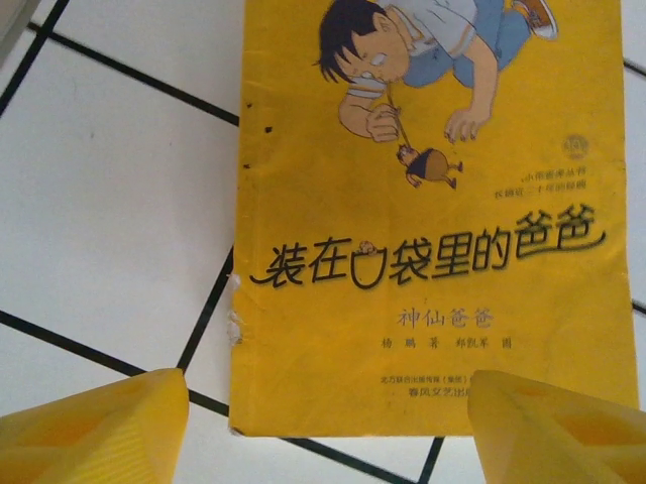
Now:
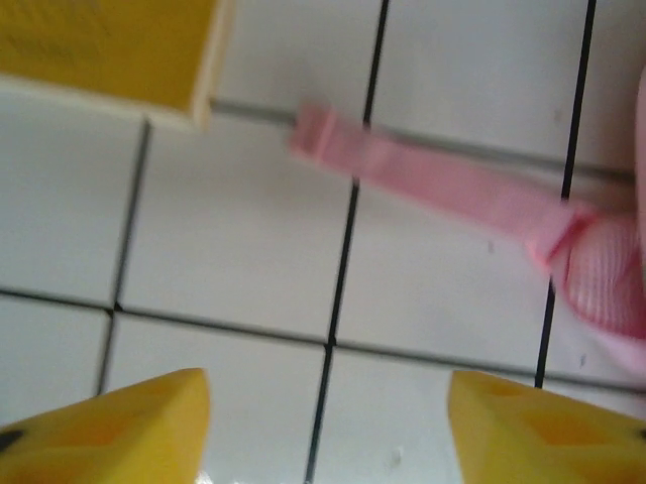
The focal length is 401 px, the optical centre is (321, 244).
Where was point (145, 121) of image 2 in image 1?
out of view
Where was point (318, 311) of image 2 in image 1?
out of view
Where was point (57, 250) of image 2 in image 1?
out of view
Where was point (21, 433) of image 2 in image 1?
on the gripper
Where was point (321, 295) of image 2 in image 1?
out of view
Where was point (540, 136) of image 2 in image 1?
out of view
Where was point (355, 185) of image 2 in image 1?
out of view
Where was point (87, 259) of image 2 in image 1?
out of view
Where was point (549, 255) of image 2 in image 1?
out of view
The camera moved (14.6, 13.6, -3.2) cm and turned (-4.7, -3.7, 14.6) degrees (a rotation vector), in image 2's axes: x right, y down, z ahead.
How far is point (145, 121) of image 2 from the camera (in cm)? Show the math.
In image 1: out of view, so can't triangulate
Depth by eye ≈ 18.3 cm
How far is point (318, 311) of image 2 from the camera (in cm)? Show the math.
In image 1: out of view, so can't triangulate
Depth by eye ≈ 18.3 cm
